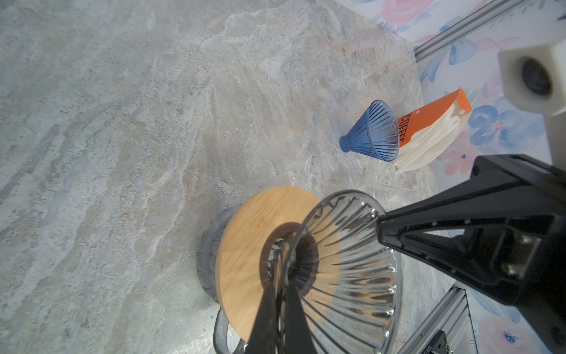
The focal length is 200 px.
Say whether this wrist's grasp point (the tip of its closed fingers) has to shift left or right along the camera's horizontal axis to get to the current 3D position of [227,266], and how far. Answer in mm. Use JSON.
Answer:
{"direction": "left", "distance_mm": 35}

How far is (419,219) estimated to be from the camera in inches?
4.94

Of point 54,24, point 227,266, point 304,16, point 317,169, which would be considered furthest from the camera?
point 304,16

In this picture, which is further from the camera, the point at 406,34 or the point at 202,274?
the point at 406,34

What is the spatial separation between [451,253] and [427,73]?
0.750 m

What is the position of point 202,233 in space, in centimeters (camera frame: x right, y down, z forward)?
(-8.8, 5.7, 23.1)

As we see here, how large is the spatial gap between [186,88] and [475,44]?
31.03 inches

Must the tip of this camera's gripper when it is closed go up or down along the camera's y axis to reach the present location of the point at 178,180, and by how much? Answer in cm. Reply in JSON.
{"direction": "up", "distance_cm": 5.2}

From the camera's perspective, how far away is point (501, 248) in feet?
0.374

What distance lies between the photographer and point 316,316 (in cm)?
15.6

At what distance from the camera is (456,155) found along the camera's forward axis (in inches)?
24.36

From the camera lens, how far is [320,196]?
0.339 metres

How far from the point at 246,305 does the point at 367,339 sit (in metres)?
0.086

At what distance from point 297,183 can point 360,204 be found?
181mm

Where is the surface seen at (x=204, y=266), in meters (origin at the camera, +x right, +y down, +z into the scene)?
(-0.084, 0.091, 0.226)

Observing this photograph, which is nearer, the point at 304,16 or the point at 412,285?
the point at 304,16

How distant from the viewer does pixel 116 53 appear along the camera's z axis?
8.11 inches

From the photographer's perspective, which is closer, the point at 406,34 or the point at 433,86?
the point at 406,34

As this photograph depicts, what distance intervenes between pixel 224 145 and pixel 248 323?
0.186 m

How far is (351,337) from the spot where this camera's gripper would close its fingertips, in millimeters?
88

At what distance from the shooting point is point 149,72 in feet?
0.721

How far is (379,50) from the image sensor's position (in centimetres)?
50.6

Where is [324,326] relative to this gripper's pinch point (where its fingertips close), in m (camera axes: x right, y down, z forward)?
(0.035, 0.051, 0.055)

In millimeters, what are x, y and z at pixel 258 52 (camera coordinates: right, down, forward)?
(-31, -184, 302)

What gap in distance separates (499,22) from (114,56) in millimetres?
857

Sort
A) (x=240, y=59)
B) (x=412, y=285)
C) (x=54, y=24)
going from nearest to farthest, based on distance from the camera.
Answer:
(x=54, y=24)
(x=240, y=59)
(x=412, y=285)

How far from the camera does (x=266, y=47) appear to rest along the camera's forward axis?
311mm
